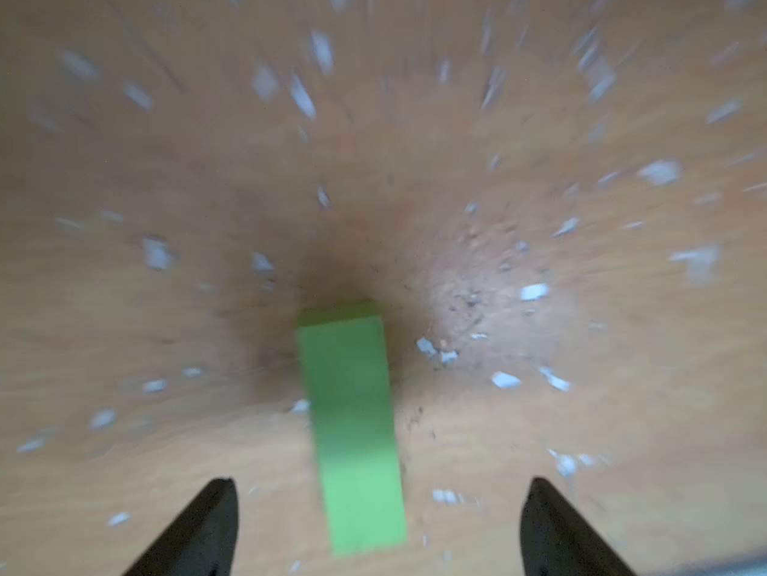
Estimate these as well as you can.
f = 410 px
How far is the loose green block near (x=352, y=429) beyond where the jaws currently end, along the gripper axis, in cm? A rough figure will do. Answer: 2 cm
